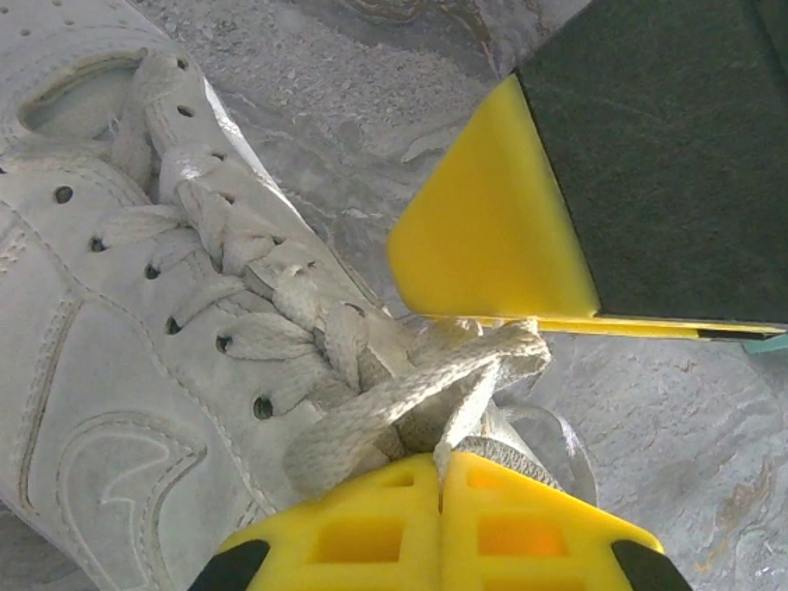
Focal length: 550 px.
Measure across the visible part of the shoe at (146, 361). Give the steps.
True size ≈ 8.3 cm
Edges: (22, 516), (281, 194)
Size in the image = √((281 - 22)² + (516 - 194)²) = 413 px
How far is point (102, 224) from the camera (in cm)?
10.6
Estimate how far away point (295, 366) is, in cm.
8.8
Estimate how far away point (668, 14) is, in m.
0.071
